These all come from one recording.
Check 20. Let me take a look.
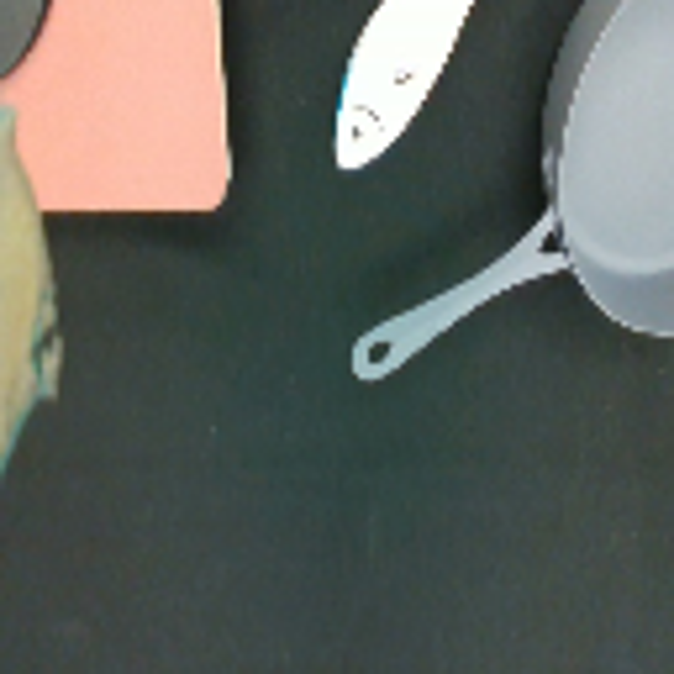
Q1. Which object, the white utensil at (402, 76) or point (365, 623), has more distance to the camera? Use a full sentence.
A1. Comparing point (365, 623) and the white utensil at (402, 76), the more distant object is point (365, 623).

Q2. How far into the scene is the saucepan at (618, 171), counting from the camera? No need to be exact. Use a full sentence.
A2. The distance from the camera to the saucepan at (618, 171) is 32 cm.

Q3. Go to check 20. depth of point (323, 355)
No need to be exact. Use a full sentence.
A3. The range from the camera to point (323, 355) is 34 cm.

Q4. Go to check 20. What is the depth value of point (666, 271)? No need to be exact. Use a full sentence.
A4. From the lens, point (666, 271) is about 33 cm away.

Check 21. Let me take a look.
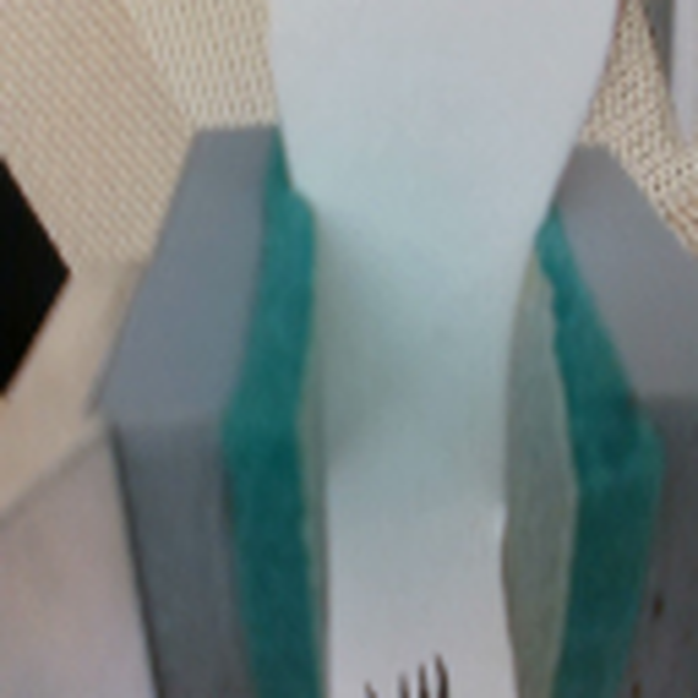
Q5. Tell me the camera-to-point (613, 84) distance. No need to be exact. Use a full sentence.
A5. Point (613, 84) lies at roughly 15 cm from the camera.

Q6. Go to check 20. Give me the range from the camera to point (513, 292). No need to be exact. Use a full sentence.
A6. From the lens, point (513, 292) is about 33 cm away.

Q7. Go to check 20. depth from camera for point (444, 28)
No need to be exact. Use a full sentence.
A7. Point (444, 28) is at a depth of 28 cm.

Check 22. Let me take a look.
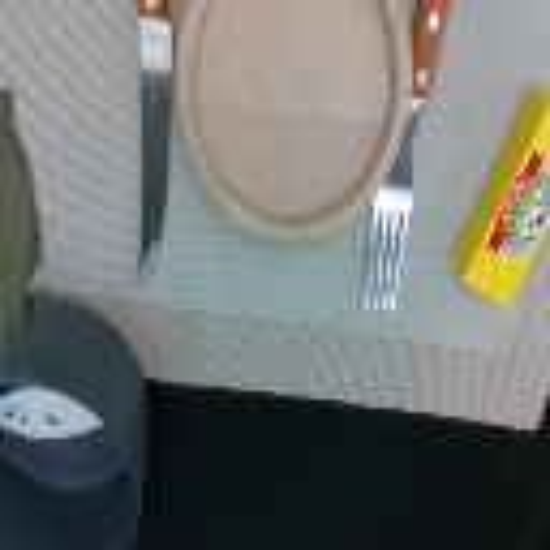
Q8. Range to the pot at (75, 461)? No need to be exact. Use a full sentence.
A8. The pot at (75, 461) appears at a camera distance of 39 cm.

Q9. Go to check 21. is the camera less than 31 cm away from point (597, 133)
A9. Yes

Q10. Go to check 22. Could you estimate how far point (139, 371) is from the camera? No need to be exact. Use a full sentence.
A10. Looking through the camera, point (139, 371) is about 35 cm away.

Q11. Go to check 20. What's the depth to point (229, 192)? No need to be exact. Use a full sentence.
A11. In camera coordinates, point (229, 192) has a depth of 31 cm.

